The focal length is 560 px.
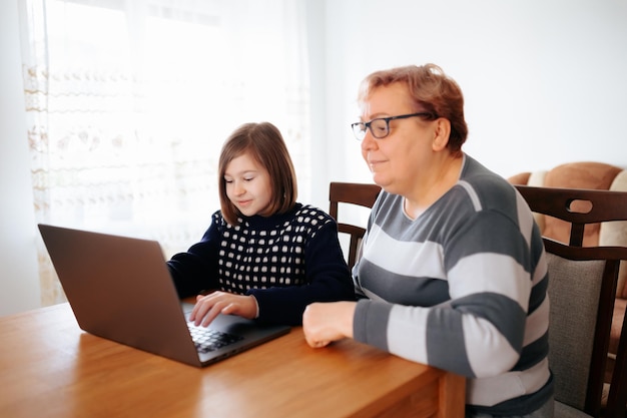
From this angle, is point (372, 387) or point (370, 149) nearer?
point (372, 387)

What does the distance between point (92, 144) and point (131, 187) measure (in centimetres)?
29

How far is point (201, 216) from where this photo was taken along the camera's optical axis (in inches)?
123

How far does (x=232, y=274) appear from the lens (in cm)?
142

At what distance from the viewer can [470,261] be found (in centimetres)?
91

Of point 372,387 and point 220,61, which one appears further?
point 220,61

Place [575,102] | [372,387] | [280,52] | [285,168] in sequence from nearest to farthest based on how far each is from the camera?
[372,387]
[285,168]
[575,102]
[280,52]

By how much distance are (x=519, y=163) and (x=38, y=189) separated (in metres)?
2.39

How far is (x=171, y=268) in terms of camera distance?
1.34 meters

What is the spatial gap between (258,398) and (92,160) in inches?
83.1

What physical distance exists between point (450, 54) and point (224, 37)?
130cm

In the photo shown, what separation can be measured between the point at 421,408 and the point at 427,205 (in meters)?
0.41

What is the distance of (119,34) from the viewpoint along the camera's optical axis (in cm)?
267

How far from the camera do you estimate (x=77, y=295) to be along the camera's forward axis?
1052 millimetres

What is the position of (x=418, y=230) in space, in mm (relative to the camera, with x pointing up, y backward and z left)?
(-41, -1082, -203)

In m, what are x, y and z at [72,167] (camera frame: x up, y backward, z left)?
(0.19, -2.54, 1.09)

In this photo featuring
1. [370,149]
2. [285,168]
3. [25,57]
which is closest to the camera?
[370,149]

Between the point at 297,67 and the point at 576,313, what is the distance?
277 cm

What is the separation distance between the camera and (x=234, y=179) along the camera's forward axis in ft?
4.50

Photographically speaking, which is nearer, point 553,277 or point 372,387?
point 372,387

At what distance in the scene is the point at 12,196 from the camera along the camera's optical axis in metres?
2.41

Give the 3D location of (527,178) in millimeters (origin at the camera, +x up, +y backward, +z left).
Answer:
(152, -2828, -1084)

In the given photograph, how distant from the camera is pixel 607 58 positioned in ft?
8.76
